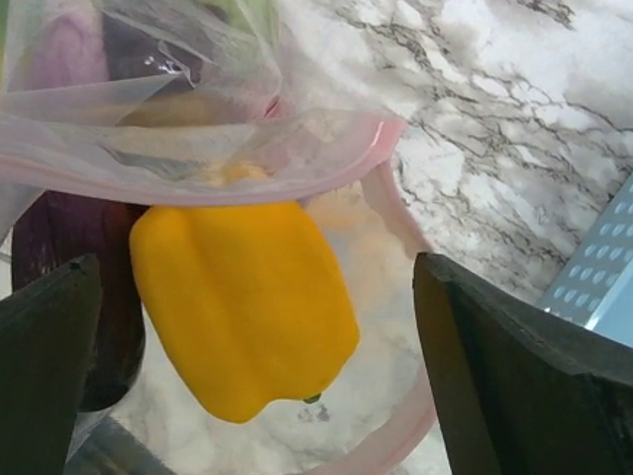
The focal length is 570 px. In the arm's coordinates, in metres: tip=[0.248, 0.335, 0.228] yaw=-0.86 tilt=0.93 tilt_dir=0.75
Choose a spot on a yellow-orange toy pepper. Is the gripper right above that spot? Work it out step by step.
Yellow-orange toy pepper: at (243, 292)
Where the gripper would land: (270, 263)
Offset right in the picture ~ -0.009 m
Offset up in the picture ~ -0.009 m
Picture right, in the arm's axes = (cos(yaw), sin(yaw)) = (cos(-0.86), sin(-0.86)) = (0.652, -0.758)
Picture up, in the arm's axes = (-sin(yaw), cos(yaw)) = (0.758, 0.652)
Move = offset right * picture right + offset up * picture up = -0.009 * (0.652, -0.758) + (-0.009) * (0.758, 0.652) = (-0.013, 0.001) m
Target = tip + move = (0.248, 0.335) + (-0.013, 0.001) = (0.235, 0.336) m
Distance to move = sqrt((-0.013)**2 + 0.001**2) = 0.013 m
Lined up (within 0.02 m)? 0.013 < 0.02, so yes
